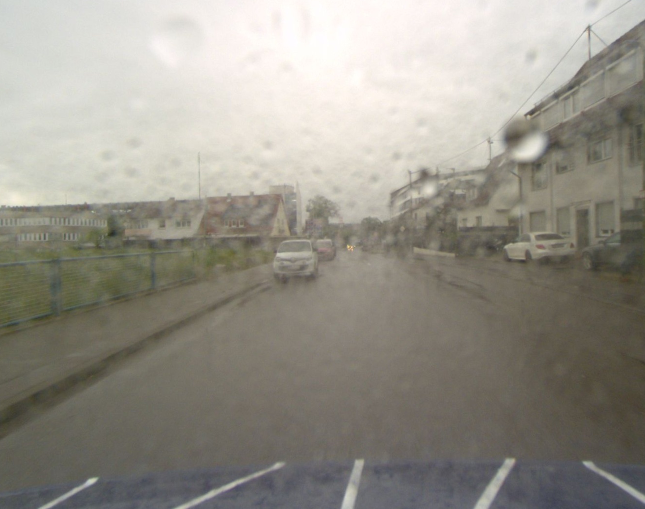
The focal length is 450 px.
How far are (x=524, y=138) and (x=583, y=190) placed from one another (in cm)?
895

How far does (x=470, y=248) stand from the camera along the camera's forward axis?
2998cm

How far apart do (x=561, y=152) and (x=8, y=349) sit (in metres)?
24.1

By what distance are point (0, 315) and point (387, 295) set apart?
8.17 m

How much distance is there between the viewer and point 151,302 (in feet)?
38.1

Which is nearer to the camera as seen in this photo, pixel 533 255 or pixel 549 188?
pixel 533 255

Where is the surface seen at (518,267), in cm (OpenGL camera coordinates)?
(891, -56, -1949)

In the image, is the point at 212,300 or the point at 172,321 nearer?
the point at 172,321

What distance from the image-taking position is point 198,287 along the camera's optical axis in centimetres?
1543

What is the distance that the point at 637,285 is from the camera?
11.3 meters

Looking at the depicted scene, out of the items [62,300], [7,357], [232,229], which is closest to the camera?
[7,357]

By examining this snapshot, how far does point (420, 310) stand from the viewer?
9.51 meters

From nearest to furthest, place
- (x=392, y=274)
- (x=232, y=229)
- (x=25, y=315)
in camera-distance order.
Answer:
(x=25, y=315)
(x=392, y=274)
(x=232, y=229)

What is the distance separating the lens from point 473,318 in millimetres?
8514

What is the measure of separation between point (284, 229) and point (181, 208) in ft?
53.9

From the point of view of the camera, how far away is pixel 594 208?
1916cm

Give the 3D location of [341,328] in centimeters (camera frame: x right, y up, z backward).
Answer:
(38, -133, -812)

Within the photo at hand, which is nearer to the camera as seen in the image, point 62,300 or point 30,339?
point 30,339

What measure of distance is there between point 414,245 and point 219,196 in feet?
116

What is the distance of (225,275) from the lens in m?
20.1

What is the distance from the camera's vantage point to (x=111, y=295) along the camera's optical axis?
1082cm

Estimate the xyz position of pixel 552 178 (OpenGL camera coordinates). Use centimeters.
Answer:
(1265, 415, -2322)

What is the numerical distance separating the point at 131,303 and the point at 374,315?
238 inches
